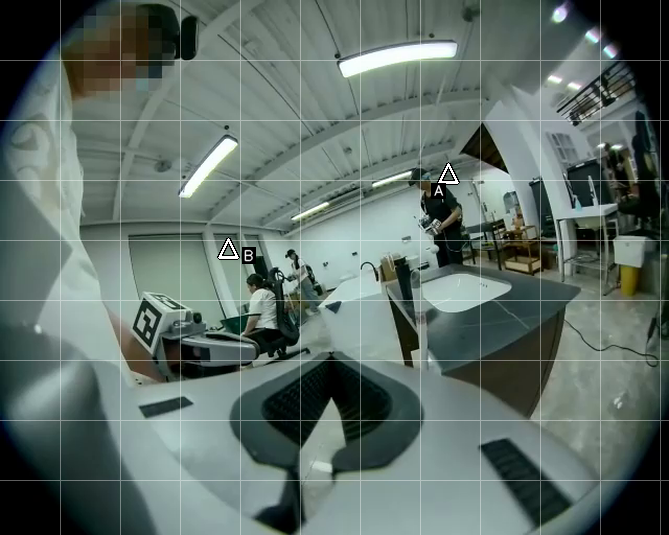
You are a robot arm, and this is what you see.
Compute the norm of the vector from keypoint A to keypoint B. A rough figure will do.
611 centimetres
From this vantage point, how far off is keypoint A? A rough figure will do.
Somewhere near 338 centimetres.
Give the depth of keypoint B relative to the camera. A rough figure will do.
The camera is 339 centimetres from keypoint B.
